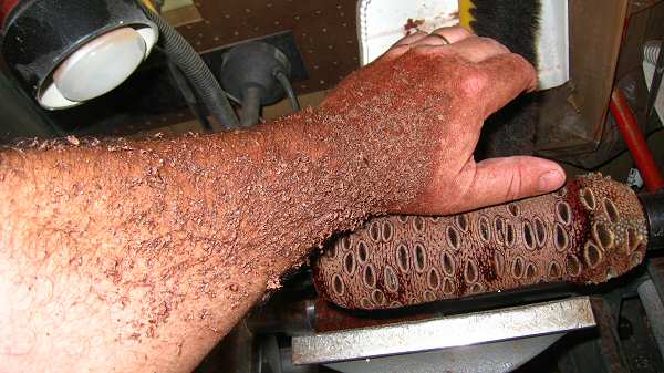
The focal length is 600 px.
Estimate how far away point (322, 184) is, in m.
0.359
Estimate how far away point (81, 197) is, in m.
0.287
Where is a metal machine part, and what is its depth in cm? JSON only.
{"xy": [445, 332], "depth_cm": 42.8}
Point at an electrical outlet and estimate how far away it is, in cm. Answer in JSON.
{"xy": [272, 40], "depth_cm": 66.8}
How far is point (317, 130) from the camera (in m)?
0.374
